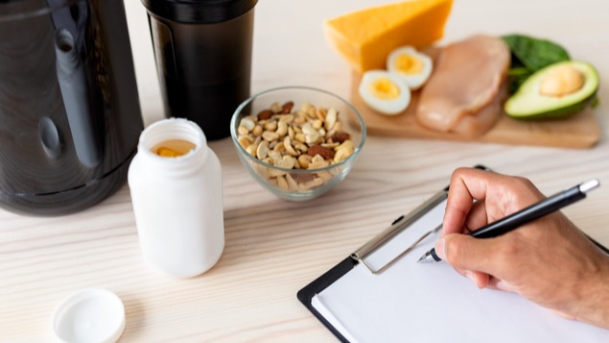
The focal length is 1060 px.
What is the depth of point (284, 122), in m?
0.91
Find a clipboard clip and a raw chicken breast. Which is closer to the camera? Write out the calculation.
Clipboard clip: pixel (397, 231), depth ~ 87.0 cm
Raw chicken breast: pixel (465, 86), depth ~ 99.5 cm
Comparison: 87.0 < 99.5
Closer: clipboard clip
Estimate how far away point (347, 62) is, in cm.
104.5
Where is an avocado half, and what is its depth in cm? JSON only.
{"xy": [549, 103], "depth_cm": 96.4}
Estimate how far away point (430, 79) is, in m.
1.01
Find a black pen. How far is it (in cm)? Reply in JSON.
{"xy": [526, 214], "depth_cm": 76.7}
